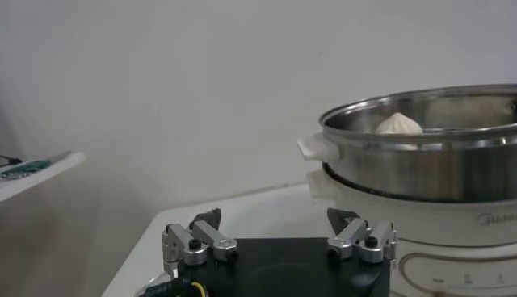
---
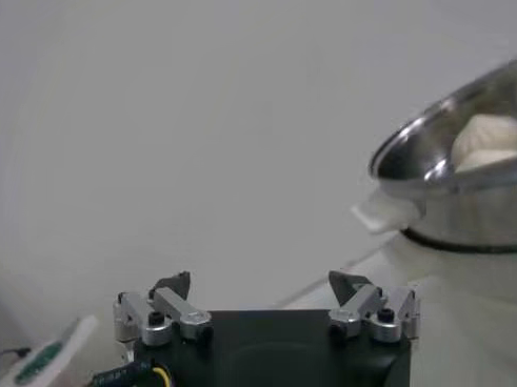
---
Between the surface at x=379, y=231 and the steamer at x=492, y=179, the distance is 10.3 centimeters.
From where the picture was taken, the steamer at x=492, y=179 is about 24.2 centimeters away.
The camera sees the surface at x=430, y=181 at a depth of 27.8 centimeters.
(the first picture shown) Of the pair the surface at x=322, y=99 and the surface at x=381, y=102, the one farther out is the surface at x=322, y=99.
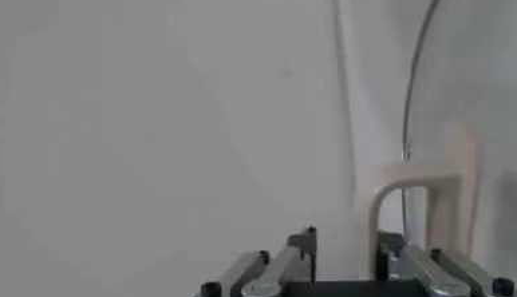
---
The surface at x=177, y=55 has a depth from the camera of 52.4 centimeters.
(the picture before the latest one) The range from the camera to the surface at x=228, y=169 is 64.3 centimeters.
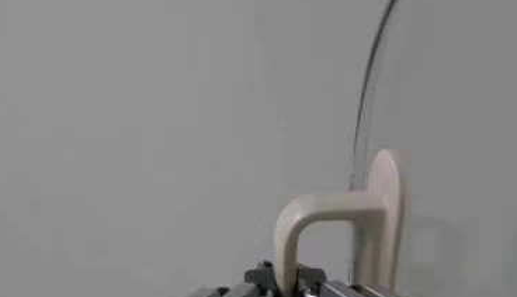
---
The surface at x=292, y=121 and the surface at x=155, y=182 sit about 20.2 centimeters from each other.
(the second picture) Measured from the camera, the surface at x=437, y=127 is 45.0 centimeters away.
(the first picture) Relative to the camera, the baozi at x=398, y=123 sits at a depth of 42.7 centimeters.
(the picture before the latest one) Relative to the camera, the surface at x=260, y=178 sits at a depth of 56.1 centimeters.
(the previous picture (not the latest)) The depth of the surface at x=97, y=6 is 50.9 centimeters.
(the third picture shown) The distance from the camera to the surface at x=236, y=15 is 51.7 centimeters.
